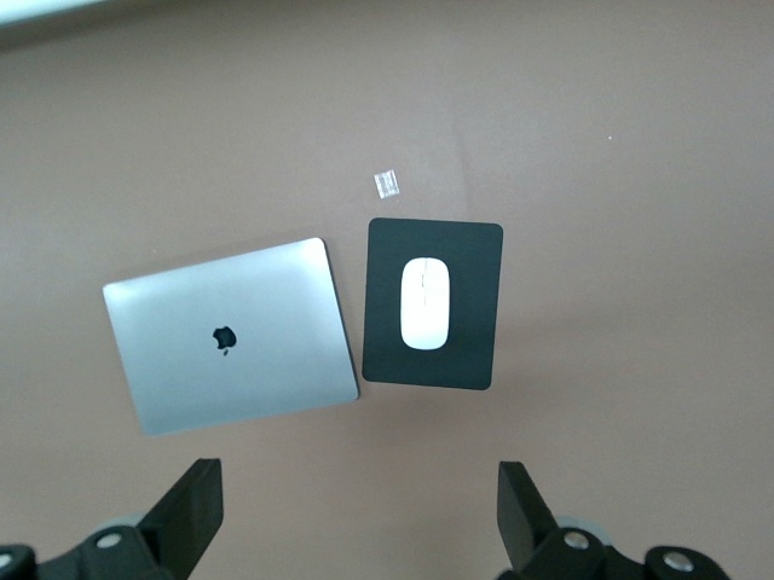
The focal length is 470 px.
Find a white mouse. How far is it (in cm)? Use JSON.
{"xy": [423, 303], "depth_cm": 58.2}
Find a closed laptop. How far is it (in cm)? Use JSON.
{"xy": [231, 351], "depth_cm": 59.9}
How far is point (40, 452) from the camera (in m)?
0.657
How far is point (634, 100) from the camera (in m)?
0.532
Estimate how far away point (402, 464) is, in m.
0.609
